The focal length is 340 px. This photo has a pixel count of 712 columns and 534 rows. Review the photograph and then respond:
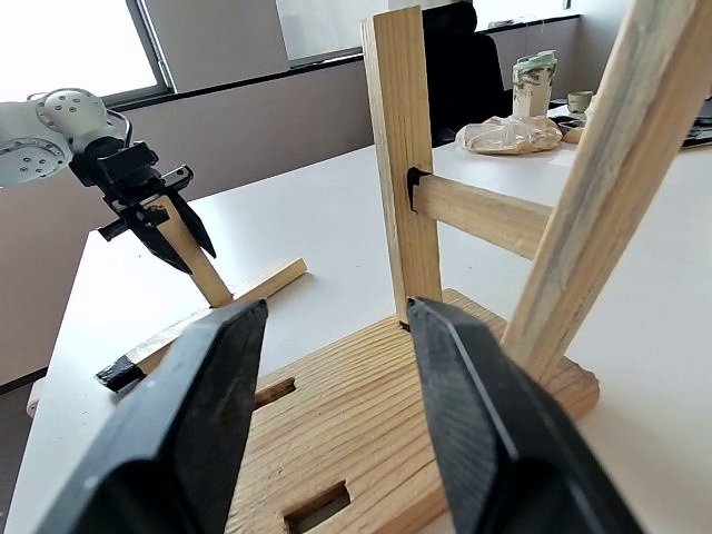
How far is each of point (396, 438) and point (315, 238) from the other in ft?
1.142

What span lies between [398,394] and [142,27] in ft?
4.840

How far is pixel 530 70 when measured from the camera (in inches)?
28.26

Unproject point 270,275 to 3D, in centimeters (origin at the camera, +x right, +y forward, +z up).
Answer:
(-9.2, 39.6, 1.2)

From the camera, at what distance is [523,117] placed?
0.700 m

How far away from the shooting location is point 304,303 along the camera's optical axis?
0.366m

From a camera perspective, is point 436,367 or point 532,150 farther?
point 532,150

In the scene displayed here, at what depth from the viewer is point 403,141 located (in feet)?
0.710

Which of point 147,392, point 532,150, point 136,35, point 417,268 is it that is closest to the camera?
point 147,392

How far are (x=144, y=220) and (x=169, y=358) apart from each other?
30.1 centimetres

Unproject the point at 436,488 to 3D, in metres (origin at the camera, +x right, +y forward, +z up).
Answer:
(0.044, 0.171, -0.103)

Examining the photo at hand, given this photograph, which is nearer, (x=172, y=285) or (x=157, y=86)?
(x=172, y=285)

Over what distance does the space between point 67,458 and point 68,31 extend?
4.578 ft

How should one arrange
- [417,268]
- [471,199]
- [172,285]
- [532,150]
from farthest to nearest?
[532,150] > [172,285] > [417,268] > [471,199]

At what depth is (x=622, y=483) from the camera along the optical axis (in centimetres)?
17.9

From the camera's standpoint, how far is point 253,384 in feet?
0.293

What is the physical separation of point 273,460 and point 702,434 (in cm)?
24.9

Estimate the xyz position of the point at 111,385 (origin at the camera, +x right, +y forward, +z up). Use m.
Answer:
(-0.209, 0.298, -0.088)

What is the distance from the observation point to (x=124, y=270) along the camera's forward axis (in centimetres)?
51.8

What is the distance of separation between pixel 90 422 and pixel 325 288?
0.787 ft

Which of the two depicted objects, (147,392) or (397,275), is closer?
(147,392)

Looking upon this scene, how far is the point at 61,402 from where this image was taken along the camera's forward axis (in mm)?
305

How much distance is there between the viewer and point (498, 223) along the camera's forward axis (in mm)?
182
